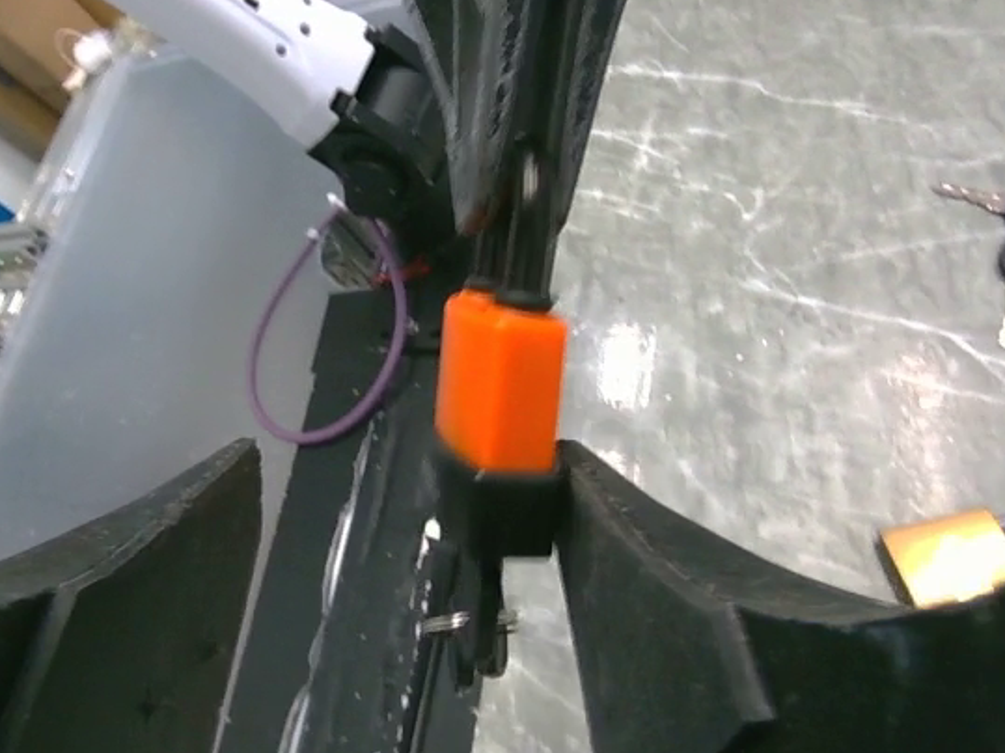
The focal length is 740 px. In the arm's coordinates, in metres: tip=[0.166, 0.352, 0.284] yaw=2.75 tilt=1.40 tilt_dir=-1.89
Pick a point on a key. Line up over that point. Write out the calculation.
Key: pixel (983, 202)
Going straight down, the gripper lands at: (640, 645)
Gap right in the image ~ 0.208 m
Gap up in the image ~ 0.208 m
Image right, in the arm's axes = (cos(yaw), sin(yaw)) = (cos(2.75), sin(2.75)) = (-0.924, 0.382)
Image up, in the arm's axes = (-sin(yaw), cos(yaw)) = (-0.382, -0.924)
Move = gap right * image right + gap up * image up = 0.208 * (-0.924, 0.382) + 0.208 * (-0.382, -0.924) = (-0.272, -0.113) m
Goal = tip + move = (0.166, 0.352) + (-0.272, -0.113) = (-0.106, 0.239) m
Length of the move = sqrt((-0.272)**2 + (-0.113)**2) = 0.295 m
Already lined up (within 0.02 m)? 0.295 >= 0.02, so no
